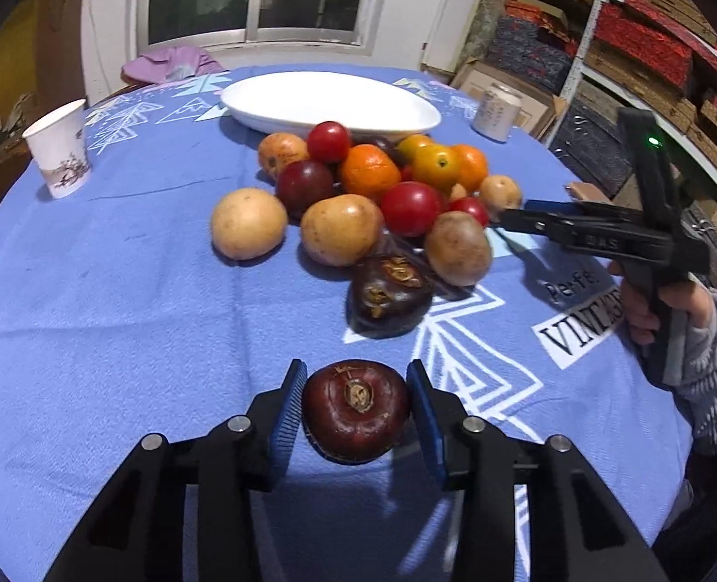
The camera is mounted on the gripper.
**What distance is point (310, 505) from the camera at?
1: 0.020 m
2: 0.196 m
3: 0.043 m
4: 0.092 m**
4

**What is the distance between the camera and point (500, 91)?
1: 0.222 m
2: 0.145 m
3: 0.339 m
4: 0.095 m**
3

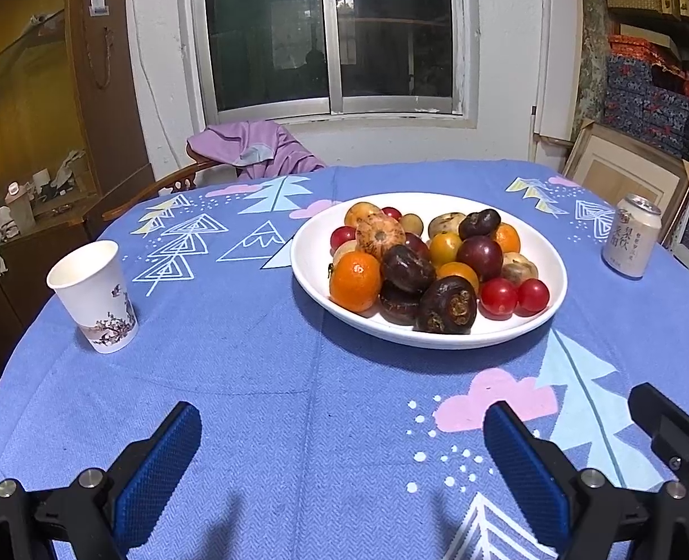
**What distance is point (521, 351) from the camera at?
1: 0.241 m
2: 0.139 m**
1

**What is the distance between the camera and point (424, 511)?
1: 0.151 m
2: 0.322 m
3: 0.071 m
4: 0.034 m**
1

